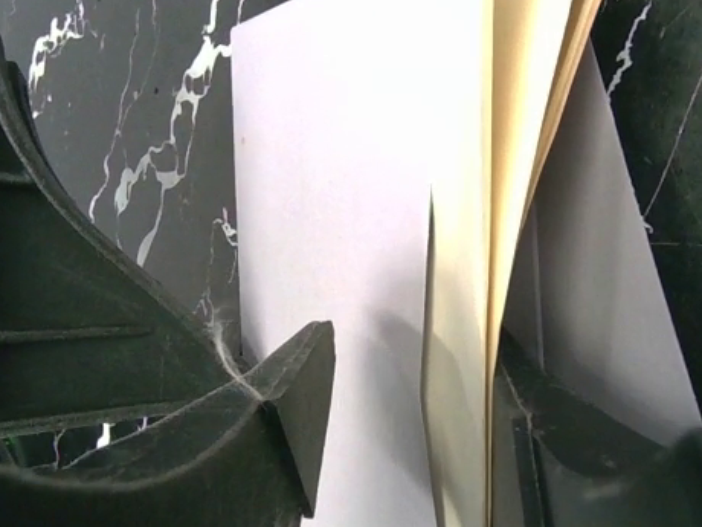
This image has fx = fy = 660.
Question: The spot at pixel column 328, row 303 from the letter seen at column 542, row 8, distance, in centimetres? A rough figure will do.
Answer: around 10cm

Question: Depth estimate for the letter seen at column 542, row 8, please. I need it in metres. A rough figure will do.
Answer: around 0.11m

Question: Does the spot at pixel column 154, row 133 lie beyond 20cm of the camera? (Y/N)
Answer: Y

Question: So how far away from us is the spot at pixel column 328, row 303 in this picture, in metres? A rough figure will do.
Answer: around 0.19m

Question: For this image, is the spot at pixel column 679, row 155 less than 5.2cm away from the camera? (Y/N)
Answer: N

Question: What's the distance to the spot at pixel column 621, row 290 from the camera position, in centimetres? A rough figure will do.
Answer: around 13cm

